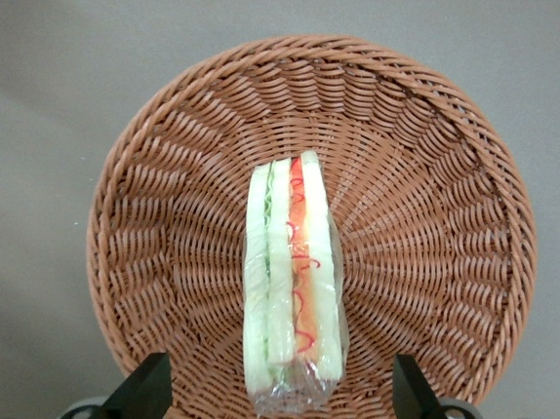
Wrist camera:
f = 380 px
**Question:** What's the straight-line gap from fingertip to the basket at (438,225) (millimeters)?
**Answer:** Distance from the claw tips to the basket at (438,225) is estimated at 167 millimeters.

